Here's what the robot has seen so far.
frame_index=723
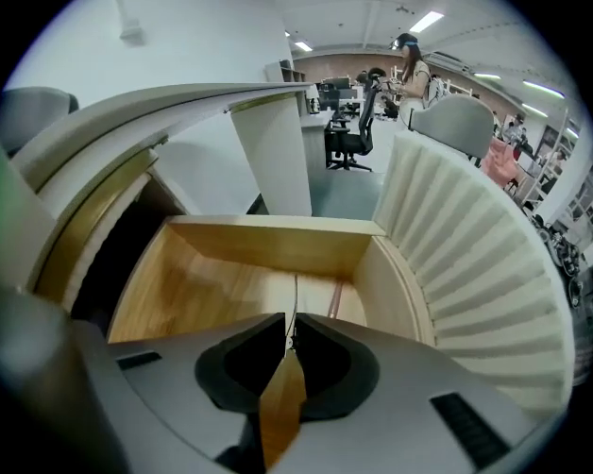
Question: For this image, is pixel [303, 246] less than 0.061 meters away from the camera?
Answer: No

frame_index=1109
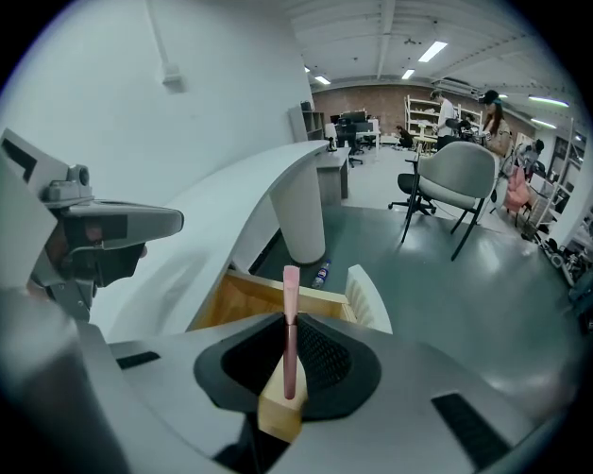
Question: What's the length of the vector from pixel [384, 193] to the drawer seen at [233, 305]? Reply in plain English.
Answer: approx 2.358 meters

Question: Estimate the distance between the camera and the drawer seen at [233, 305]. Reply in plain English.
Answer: That's 0.339 meters.

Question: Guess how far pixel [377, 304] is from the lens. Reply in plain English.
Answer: It's about 0.135 meters away.

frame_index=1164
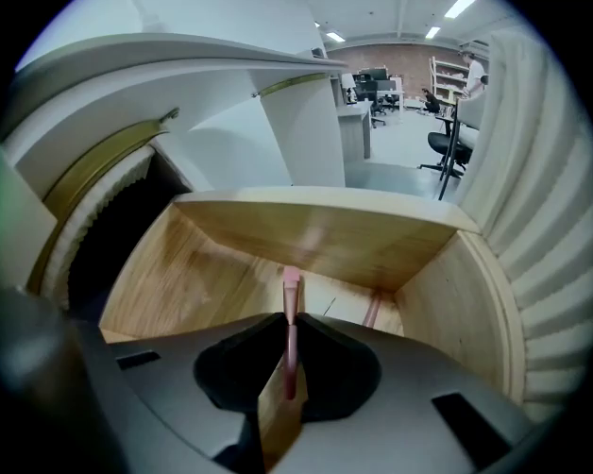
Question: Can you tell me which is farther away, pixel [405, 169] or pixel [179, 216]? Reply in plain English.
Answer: I think pixel [405, 169].

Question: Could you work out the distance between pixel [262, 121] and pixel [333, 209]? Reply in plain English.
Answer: Around 0.925 meters.

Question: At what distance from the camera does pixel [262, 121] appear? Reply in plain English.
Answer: 0.684 meters or so.

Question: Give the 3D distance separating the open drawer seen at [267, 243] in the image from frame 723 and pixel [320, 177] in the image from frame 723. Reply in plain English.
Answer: 1.322 meters or so.

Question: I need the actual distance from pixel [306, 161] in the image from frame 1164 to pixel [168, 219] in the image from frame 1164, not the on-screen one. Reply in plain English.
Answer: Close to 0.541 meters.

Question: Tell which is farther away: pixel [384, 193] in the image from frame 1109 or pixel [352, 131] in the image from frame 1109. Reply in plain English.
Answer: Pixel [352, 131] in the image from frame 1109 is farther.

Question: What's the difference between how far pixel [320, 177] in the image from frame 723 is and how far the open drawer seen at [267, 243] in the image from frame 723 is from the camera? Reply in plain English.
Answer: My estimate is 1.161 meters.

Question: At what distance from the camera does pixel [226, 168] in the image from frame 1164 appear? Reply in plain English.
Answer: Close to 0.614 meters.

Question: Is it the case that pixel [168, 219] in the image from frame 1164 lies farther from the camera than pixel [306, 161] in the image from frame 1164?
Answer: No

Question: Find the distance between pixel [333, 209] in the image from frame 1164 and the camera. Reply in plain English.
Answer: The camera is 0.063 meters from pixel [333, 209] in the image from frame 1164.

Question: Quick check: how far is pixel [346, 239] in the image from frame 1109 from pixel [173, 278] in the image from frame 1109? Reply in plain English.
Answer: Approximately 1.148 meters.

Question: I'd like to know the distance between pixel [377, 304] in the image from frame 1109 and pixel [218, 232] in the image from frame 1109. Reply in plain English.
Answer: I'd say 0.219 meters.

